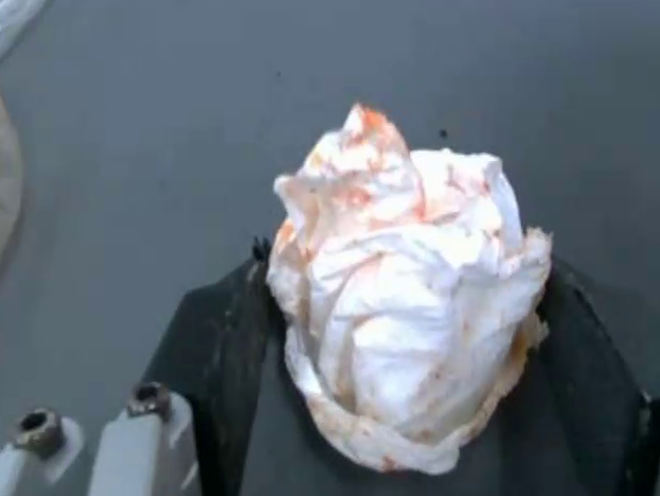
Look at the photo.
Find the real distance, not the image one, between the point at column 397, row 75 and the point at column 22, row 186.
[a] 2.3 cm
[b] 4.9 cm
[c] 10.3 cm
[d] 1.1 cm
[c]

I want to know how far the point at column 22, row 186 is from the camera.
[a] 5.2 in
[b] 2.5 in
[a]

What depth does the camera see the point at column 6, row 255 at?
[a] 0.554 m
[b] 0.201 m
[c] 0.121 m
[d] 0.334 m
[c]

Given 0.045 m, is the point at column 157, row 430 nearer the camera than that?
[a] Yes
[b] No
[b]

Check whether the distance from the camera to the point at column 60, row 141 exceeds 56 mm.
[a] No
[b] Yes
[b]

